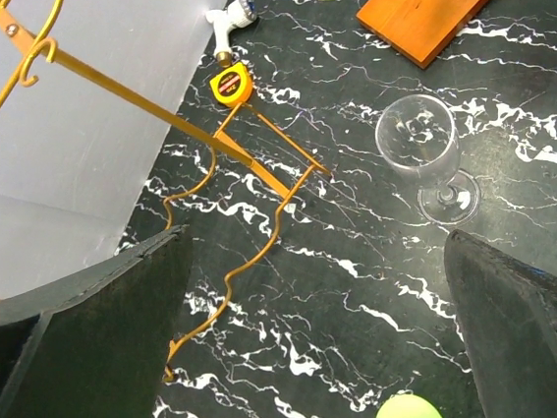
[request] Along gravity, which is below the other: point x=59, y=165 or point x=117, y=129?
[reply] point x=117, y=129
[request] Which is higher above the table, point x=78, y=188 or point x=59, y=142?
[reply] point x=59, y=142
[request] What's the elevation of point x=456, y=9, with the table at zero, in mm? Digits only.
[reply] 19
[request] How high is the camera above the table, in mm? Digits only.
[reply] 481
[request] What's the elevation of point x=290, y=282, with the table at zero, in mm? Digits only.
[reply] 0
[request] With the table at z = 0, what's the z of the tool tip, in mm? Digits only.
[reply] 344
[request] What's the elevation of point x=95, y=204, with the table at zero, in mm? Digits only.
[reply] 62
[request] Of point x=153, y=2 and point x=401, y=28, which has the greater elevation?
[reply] point x=153, y=2
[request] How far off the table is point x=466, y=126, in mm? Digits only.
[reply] 0
